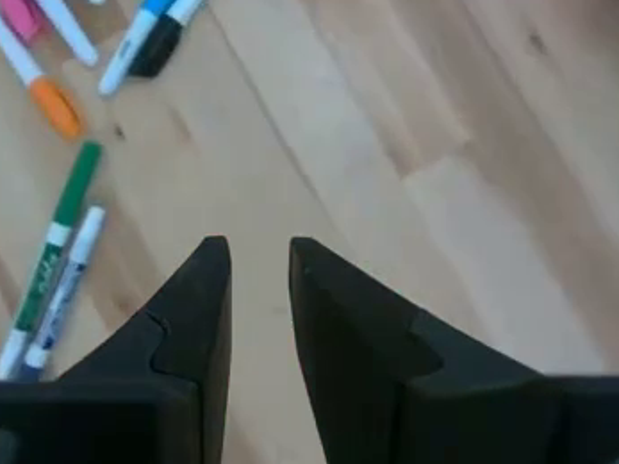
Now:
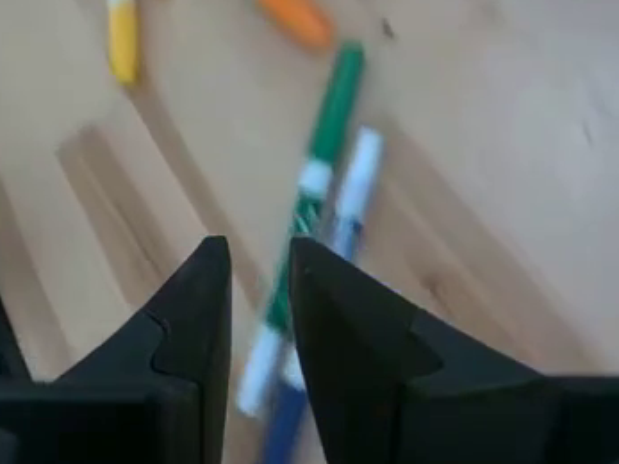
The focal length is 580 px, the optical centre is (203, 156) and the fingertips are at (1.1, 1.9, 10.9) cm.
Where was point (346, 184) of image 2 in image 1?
[77, 239]
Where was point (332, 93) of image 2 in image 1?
[76, 172]
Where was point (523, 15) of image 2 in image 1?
[203, 143]
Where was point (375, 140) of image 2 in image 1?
[99, 211]
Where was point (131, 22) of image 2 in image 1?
out of view
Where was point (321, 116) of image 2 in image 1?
[67, 188]
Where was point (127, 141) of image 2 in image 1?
out of view
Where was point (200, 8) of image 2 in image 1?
out of view
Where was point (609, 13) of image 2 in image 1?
[249, 153]
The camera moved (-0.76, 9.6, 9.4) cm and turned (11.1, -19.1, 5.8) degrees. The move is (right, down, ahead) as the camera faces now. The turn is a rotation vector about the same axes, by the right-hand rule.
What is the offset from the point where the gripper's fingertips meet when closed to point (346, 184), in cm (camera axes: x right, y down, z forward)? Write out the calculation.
Match in image 1: (77, 239)
Lens distortion: small
With the camera's turn undone = (77, 239) rotated by (-11.1, 19.1, -5.8) degrees = (287, 360)
Shift in y = 360 - 184 = 176 px
Pixels from centre = 360 - 156 = 204 px
Depth = (focal length · move down - pixels from centre · move ahead) / shift = (580 · 9.6 - 204 · 9.4) / 176 = (5568 - 1917.6) / 176 = 3650.4 / 176 = 20.7 cm
Right of the camera = (x - centre x) · depth / focal length = (346 - 203) · 20.7 / 580 = 5.1 cm
Down from the camera = (y - centre y) · depth / focal length = (184 - 156) · 20.7 / 580 = 1.0 cm
From the fingertips = (right, down, depth) - fingertips = (5.1, 1.0, 20.7) - (1.1, 1.9, 10.9) = (4.0, -0.9, 9.8) cm
Is that point where the fingertips would close? no
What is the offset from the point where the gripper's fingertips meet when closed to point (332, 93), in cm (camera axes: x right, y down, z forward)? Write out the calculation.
Match in image 1: (76, 172)
Lens distortion: small
With the camera's turn undone = (76, 172) rotated by (-11.1, 19.1, -5.8) degrees = (279, 289)
Shift in y = 289 - 93 = 196 px
Pixels from centre = 289 - 156 = 133 px
Depth = (focal length · move down - pixels from centre · move ahead) / shift = (580 · 9.6 - 133 · 9.4) / 196 = (5568 - 1250.2) / 196 = 4317.8 / 196 = 22.0 cm
Right of the camera = (x - centre x) · depth / focal length = (332 - 203) · 22.0 / 580 = 4.9 cm
Down from the camera = (y - centre y) · depth / focal length = (93 - 156) · 22.0 / 580 = -2.4 cm
From the fingertips = (right, down, depth) - fingertips = (4.9, -2.4, 22.0) - (1.1, 1.9, 10.9) = (3.8, -4.3, 11.1) cm
Is that point where the fingertips would close? no
